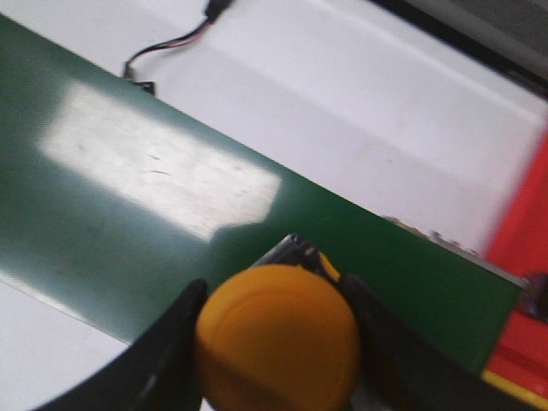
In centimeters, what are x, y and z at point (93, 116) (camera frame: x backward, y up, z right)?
(-27.4, 5.1, -11.5)

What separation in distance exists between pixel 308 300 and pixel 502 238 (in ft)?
1.042

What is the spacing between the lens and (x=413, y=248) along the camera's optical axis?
11.07 inches

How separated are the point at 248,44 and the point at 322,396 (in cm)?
32.7

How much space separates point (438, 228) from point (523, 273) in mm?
79

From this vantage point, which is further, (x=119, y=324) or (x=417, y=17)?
(x=417, y=17)

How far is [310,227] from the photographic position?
10.94 inches

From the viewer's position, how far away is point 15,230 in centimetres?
26.6

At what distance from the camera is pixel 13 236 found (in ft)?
0.870

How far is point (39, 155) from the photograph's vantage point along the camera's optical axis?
27.1 cm

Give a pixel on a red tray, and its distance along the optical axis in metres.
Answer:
[524, 256], 0.356 metres

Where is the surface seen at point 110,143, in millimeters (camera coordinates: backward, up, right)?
(-274, 34, -104)

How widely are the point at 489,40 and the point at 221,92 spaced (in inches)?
8.90

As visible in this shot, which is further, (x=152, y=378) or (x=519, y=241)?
(x=519, y=241)

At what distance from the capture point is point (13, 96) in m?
0.276

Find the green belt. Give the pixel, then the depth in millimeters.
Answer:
(171, 223), 272 millimeters

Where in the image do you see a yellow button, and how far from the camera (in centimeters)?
[276,339], 8.3 centimeters

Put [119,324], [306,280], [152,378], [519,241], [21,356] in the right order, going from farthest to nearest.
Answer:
[519,241]
[21,356]
[119,324]
[306,280]
[152,378]

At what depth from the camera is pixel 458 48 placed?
37.1cm

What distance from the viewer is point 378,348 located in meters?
0.077
